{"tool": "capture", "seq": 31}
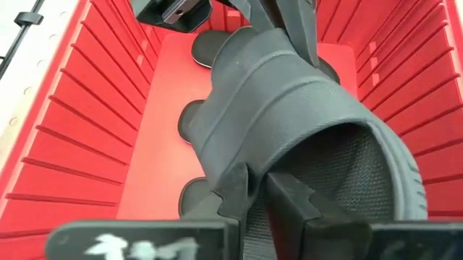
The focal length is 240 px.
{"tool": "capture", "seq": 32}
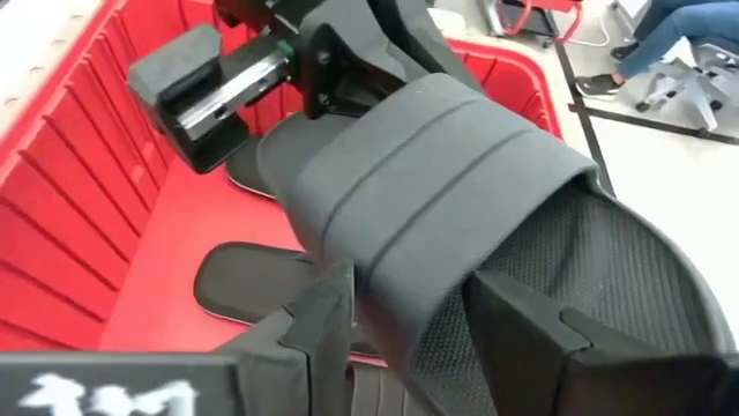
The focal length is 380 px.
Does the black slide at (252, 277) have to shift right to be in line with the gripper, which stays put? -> yes
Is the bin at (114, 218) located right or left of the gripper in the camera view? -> left
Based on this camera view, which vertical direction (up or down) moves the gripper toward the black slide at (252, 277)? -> down
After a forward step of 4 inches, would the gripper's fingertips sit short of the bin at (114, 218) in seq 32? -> yes
